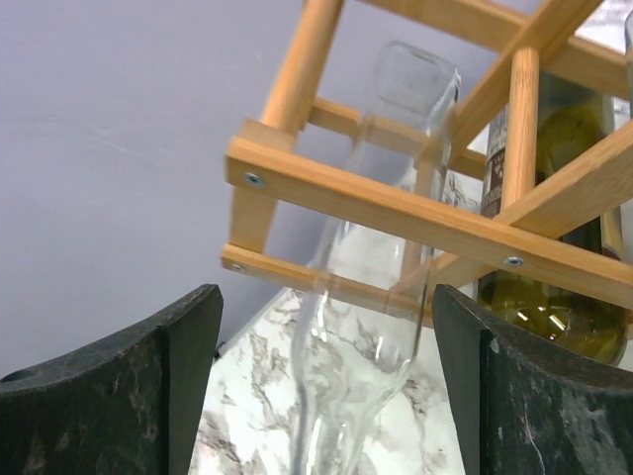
Q1. If I slice the image with a vertical cut through the gripper, which piece, right or left, would not contain the bottle near (581, 322)? Return JSON.
A1. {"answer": "left"}

Q2. If the image were mirrored left to right before planning, on which side, left or right, would the bottle near (581, 322) appear? Return JSON.
A2. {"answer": "left"}

